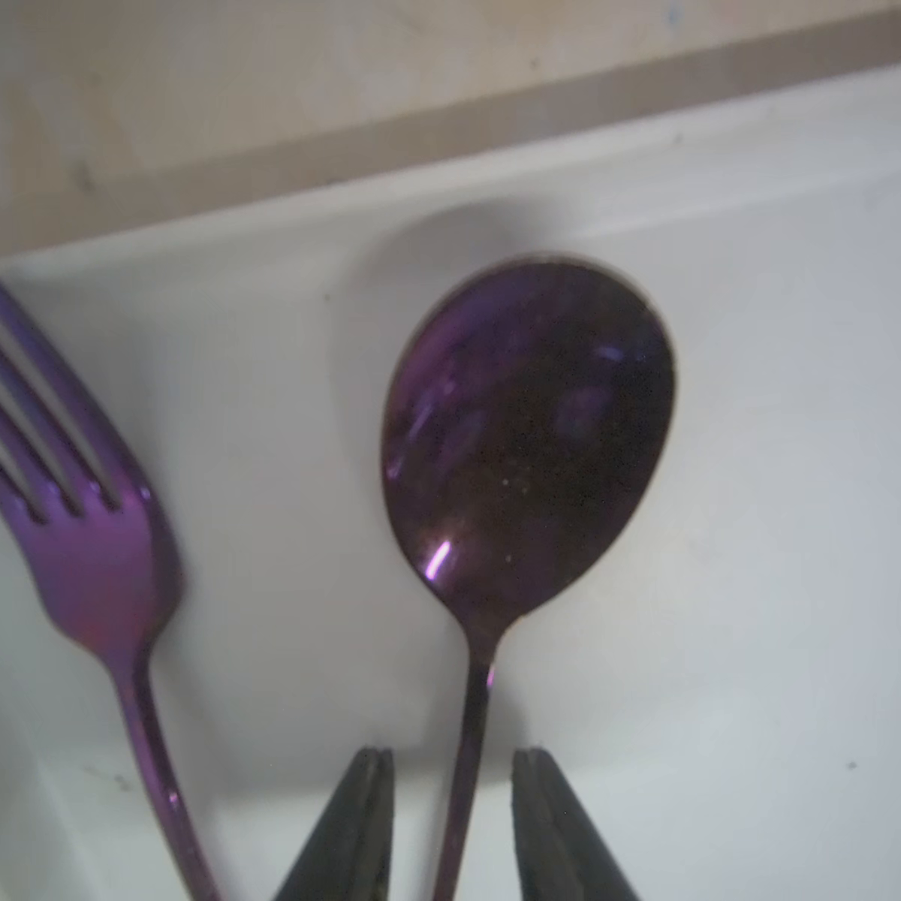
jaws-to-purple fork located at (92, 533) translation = Left: 0.050 m / up: 0.047 m / back: 0.000 m.
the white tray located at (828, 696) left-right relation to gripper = Right.
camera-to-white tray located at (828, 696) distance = 0.093 m.
